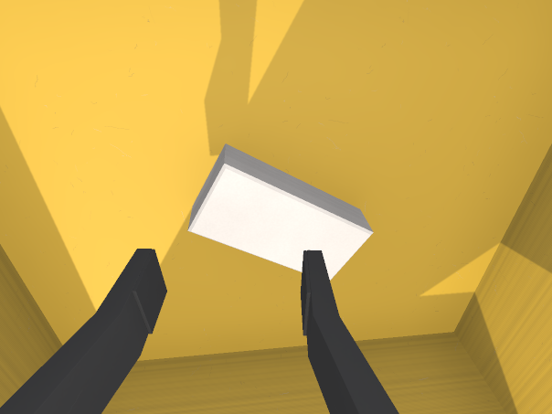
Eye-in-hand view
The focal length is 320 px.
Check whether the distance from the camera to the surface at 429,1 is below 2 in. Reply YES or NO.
NO.
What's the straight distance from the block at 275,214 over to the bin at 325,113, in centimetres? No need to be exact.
4 cm
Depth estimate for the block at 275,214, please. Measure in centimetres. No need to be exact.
Roughly 12 cm.
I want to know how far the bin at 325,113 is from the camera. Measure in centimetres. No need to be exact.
It's 12 cm away.
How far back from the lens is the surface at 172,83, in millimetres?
Roughly 110 mm.
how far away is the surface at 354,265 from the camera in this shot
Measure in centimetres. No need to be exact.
It's roughly 17 cm from the lens.
